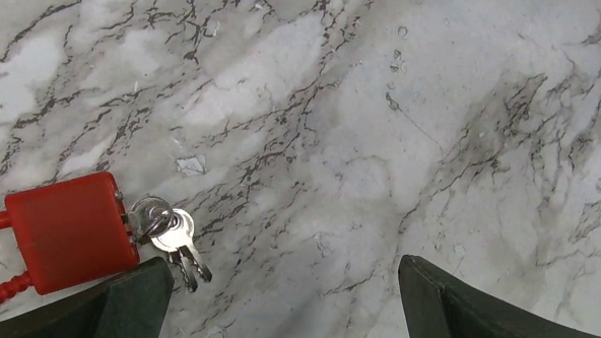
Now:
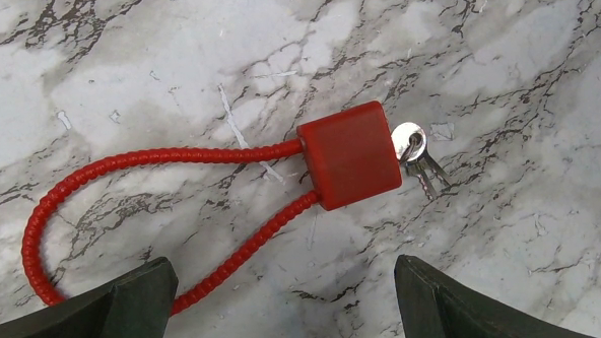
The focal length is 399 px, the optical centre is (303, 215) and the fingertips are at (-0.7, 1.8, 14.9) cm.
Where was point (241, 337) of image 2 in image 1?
out of view
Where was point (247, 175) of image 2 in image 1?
out of view
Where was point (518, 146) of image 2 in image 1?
[283, 169]
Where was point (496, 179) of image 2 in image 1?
[265, 206]
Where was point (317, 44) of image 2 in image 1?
[12, 87]
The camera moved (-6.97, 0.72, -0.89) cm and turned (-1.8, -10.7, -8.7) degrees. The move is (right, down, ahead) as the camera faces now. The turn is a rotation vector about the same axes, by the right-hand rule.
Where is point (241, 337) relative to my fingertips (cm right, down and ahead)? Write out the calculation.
In image 1: out of view, so can't triangulate
Depth ≈ 16.0 cm
Right of the camera = (x − centre x) × depth / focal length = (241 − 303) × 16.0 / 399 = -2.5 cm
Down from the camera = (y − centre y) × depth / focal length = (337 − 215) × 16.0 / 399 = 4.9 cm
Offset = (right, down, depth) − fingertips = (-2.5, 4.9, 16.0) − (-0.7, 1.8, 14.9) = (-1.8, 3.1, 1.1) cm
Between the fingers? no
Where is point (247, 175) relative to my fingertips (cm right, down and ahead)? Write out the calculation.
In image 1: out of view, so can't triangulate
Depth ≈ 15.5 cm
Right of the camera = (x − centre x) × depth / focal length = (247 − 303) × 15.5 / 399 = -2.2 cm
Down from the camera = (y − centre y) × depth / focal length = (175 − 215) × 15.5 / 399 = -1.6 cm
Offset = (right, down, depth) − fingertips = (-2.2, -1.6, 15.5) − (-0.7, 1.8, 14.9) = (-1.5, -3.4, 0.6) cm
Between the fingers? no
